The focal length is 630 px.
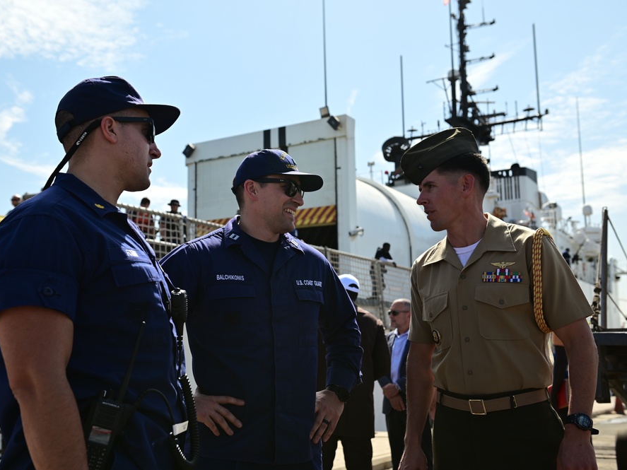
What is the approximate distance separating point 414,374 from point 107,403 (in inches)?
73.6

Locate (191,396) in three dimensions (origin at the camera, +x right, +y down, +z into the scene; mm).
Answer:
(-407, 536, 2077)

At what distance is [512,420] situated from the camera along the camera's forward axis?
8.81 ft

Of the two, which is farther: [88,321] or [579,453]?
[579,453]

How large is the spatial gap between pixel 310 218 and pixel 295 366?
865 centimetres

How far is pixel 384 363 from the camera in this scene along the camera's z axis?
5.78 meters

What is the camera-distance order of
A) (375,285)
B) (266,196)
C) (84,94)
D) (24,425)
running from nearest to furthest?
(24,425) → (84,94) → (266,196) → (375,285)

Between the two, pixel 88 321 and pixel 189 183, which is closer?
pixel 88 321

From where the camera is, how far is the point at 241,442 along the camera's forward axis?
8.77 feet

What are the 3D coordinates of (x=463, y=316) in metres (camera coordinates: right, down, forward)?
(0.69, 0.38, 2.89)

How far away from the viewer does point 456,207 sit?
3035 millimetres

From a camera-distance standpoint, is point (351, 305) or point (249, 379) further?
point (351, 305)

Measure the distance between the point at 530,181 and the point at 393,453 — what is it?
72.8 ft

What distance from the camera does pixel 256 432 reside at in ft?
8.80

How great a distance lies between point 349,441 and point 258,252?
2.95 metres

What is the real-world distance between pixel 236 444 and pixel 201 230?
21.2 ft

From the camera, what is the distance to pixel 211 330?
2.81 m

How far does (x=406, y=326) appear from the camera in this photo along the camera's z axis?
6.83 m

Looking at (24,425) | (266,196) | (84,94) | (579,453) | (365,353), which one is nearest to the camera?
(24,425)

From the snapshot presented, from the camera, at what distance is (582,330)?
8.75 ft

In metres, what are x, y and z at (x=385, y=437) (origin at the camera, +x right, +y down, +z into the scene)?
(1.04, 2.93, 9.10)

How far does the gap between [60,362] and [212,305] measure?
1.28 metres

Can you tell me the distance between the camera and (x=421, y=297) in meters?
3.22
